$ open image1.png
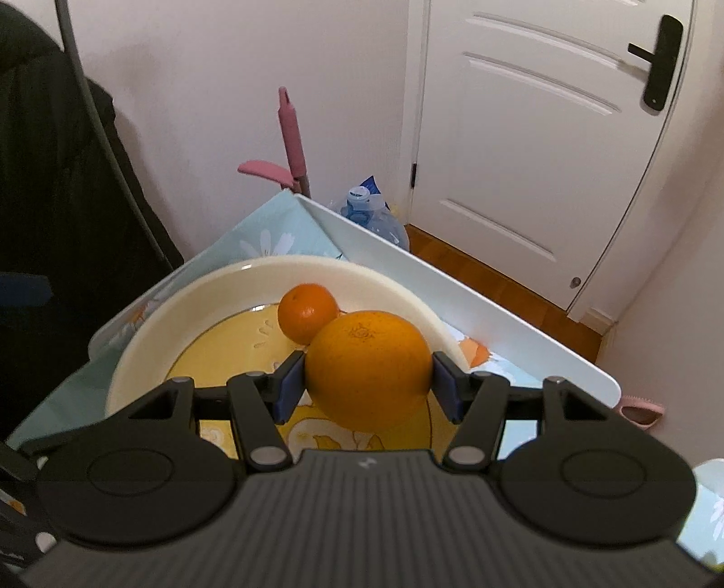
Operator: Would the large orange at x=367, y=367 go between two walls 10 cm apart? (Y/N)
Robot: Y.
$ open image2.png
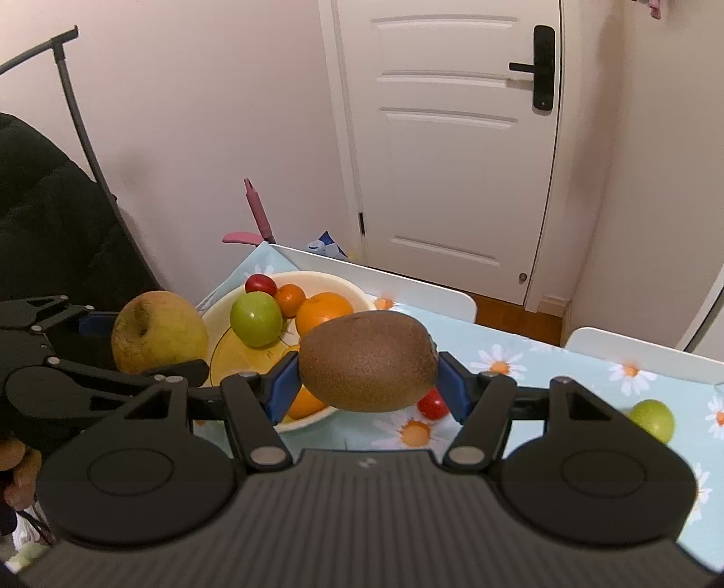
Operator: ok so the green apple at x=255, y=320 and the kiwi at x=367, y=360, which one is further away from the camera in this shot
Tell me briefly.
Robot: the green apple
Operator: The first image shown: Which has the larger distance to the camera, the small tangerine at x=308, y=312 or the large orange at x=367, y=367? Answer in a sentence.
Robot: That would be the small tangerine.
